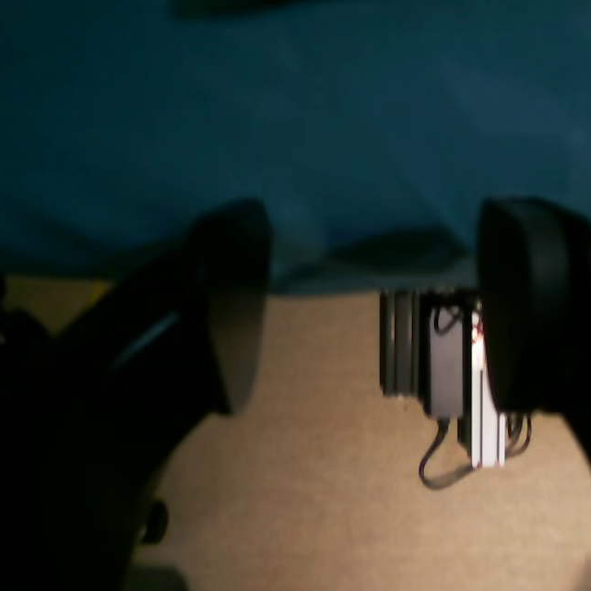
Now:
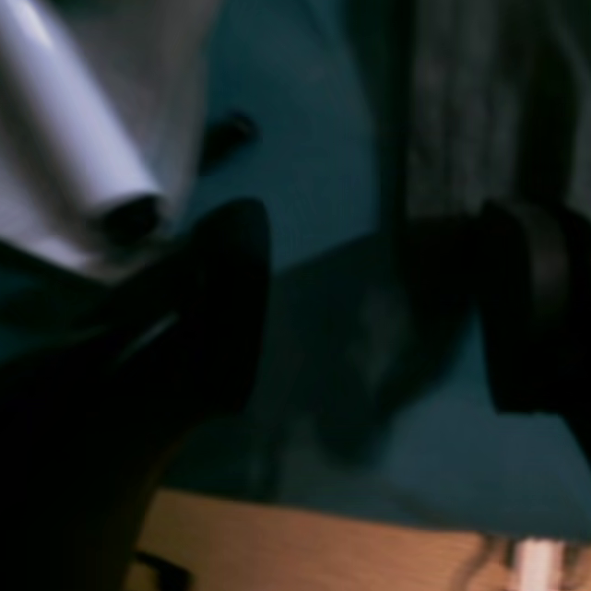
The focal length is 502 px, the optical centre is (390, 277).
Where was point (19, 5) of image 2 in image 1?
out of view
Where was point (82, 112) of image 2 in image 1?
out of view
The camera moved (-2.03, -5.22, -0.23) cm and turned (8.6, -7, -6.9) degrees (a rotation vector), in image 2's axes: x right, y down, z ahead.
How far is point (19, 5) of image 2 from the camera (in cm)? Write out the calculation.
In image 1: out of view, so can't triangulate
Depth ≈ 12.0 cm
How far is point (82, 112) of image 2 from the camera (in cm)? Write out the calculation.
In image 1: out of view, so can't triangulate
Depth ≈ 12.0 cm
